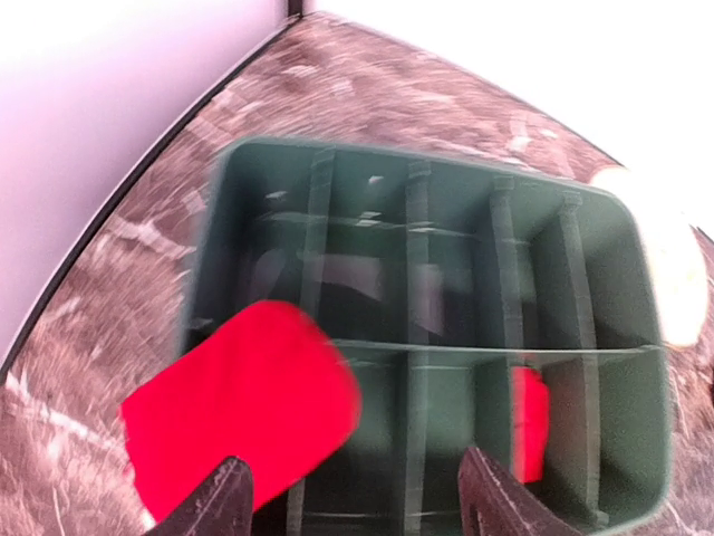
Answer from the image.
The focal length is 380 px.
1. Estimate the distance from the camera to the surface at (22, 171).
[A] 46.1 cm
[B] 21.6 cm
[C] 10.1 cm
B
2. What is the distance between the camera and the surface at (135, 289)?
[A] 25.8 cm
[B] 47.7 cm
A
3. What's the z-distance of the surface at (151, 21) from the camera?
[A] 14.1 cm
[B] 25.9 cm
B
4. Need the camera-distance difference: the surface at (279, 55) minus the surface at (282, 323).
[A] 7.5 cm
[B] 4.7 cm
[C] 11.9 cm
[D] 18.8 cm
D
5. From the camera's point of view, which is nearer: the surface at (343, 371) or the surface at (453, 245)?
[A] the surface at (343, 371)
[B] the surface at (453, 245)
A
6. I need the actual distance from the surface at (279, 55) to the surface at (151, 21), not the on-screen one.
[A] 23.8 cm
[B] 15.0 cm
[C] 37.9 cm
B
